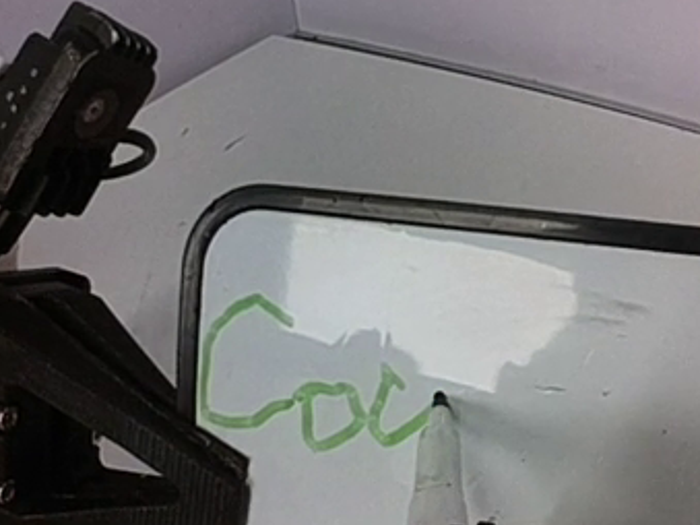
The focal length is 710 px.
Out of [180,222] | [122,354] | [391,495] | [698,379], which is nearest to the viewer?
[698,379]

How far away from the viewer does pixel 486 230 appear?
0.460 feet

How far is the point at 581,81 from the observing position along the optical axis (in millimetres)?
606

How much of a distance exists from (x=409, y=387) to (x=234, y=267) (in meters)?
0.05

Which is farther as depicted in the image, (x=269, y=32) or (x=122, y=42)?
(x=269, y=32)

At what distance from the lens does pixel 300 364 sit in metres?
0.16

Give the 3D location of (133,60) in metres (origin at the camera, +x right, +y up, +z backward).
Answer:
(-0.056, 0.050, -0.171)

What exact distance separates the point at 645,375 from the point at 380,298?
0.06 m

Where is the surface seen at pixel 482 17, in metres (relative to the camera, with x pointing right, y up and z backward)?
(0.124, 0.233, -0.642)

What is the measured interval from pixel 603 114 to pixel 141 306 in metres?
0.39

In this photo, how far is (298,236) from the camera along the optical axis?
0.16 metres

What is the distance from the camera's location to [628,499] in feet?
0.44

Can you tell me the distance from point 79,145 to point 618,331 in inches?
5.37

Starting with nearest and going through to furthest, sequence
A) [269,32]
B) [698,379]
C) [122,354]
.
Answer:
[698,379] < [122,354] < [269,32]

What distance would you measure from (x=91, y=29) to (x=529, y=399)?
131 mm

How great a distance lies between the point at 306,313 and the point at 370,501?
0.146ft

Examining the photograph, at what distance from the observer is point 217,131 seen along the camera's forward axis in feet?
2.03

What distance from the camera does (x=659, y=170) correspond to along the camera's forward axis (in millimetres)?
473

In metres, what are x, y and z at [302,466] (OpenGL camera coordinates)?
(-0.011, -0.047, -0.160)

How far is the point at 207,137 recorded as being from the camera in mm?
613

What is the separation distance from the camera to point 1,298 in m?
0.16

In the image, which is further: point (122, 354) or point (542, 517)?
point (122, 354)

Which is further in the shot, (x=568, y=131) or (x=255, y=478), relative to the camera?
(x=568, y=131)
